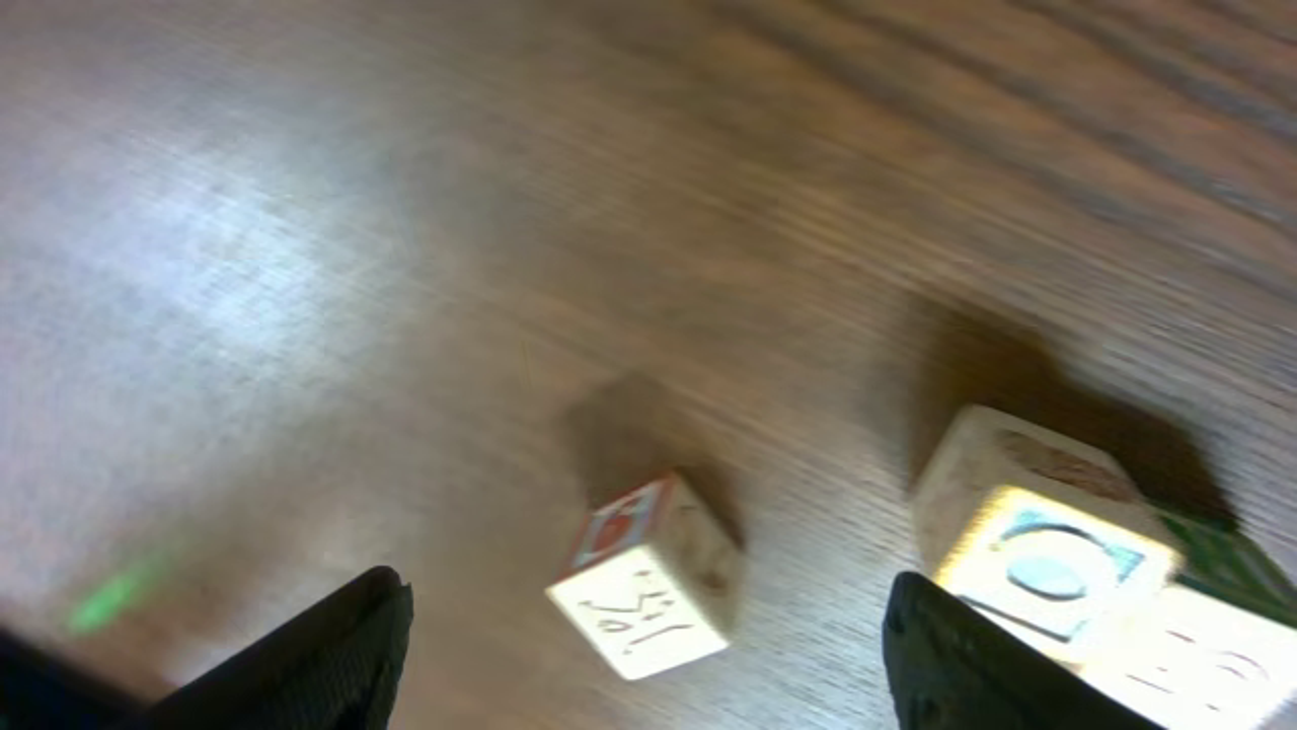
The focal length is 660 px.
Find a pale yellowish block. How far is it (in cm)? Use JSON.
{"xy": [645, 589], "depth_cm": 13.3}
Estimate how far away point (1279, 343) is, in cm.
11.5
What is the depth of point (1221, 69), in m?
0.102
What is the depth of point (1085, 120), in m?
0.109
